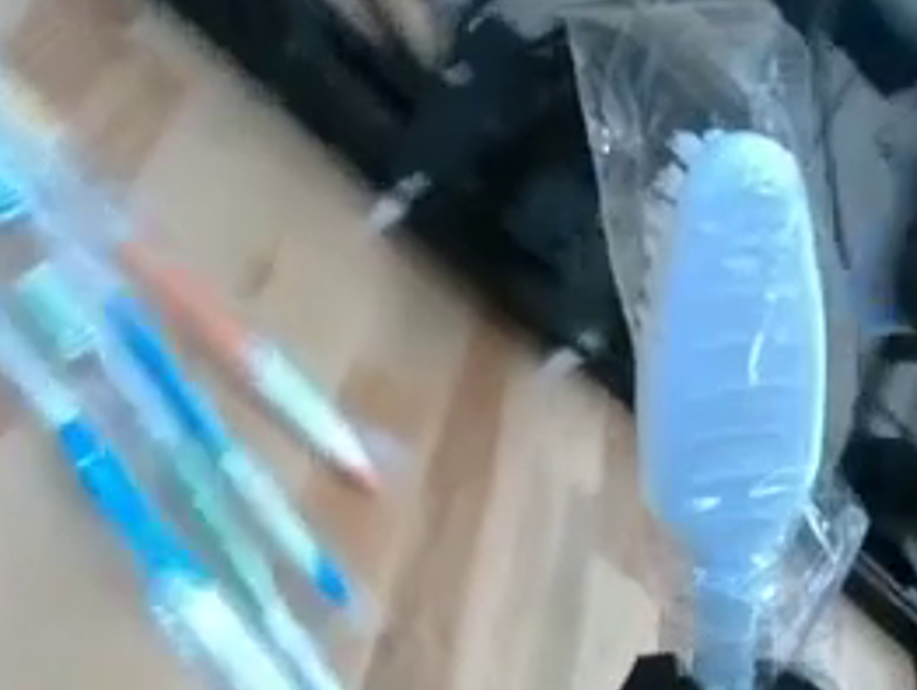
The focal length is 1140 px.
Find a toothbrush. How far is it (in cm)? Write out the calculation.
Pixel: (736, 320)
Endpoints: (638, 420), (820, 420)
Apparent size = 820 - 638 = 182 px
Real size ~ 1.6 cm
Distance = focal length * real size / apparent size = 1140 * 1.6 / 182 = 10.0 cm
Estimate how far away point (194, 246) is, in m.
0.403
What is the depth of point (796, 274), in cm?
9.5
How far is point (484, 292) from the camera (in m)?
0.526
